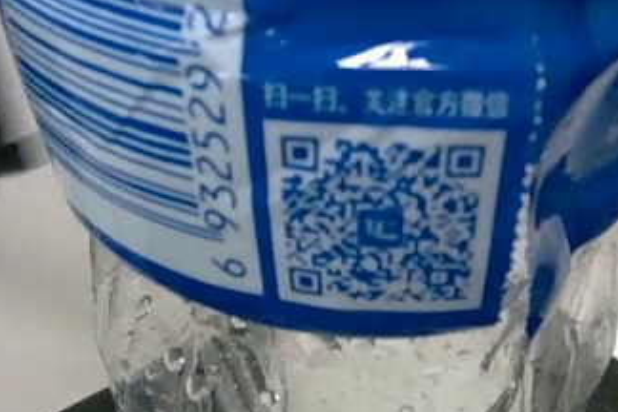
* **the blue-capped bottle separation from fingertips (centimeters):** 9.7
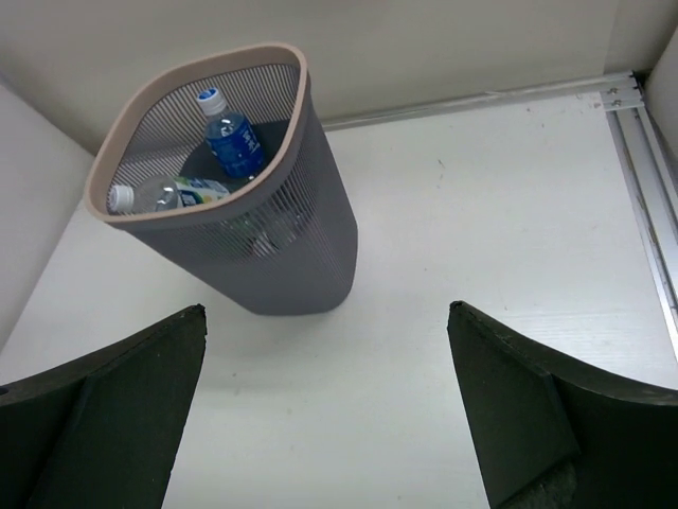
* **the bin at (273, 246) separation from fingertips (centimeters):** 31.0
